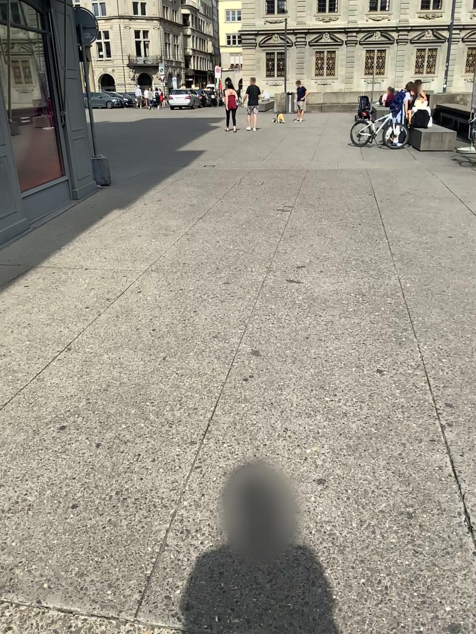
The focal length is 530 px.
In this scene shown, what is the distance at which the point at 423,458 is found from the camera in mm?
2375

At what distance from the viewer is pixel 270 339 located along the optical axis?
11.7 ft

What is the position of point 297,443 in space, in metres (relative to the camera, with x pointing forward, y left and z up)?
(2.52, -0.29, -0.64)

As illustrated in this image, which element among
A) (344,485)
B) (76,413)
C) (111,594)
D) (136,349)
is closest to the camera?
(111,594)

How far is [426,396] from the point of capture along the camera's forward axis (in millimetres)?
2848

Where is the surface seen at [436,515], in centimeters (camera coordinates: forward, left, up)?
(207, -78, -80)

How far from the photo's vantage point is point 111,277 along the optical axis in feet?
15.6

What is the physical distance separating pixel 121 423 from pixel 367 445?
1.22 metres

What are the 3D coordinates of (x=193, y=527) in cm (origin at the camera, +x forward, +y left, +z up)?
(204, 17, -84)

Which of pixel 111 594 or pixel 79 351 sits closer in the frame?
pixel 111 594

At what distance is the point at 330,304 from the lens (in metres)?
4.08

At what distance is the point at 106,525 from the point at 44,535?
23 cm

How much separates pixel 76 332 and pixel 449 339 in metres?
2.56

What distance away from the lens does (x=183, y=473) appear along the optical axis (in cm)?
234

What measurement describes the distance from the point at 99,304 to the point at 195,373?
4.67 feet

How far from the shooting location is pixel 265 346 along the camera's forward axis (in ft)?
11.3

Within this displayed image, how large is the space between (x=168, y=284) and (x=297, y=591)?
3.13 metres

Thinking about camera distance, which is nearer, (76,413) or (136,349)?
(76,413)

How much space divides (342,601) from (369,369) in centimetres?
160

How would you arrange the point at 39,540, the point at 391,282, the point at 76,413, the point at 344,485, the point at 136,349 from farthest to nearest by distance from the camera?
the point at 391,282, the point at 136,349, the point at 76,413, the point at 344,485, the point at 39,540

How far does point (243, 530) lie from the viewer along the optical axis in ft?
6.63

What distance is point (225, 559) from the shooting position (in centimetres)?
188

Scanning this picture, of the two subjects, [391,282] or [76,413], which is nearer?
[76,413]
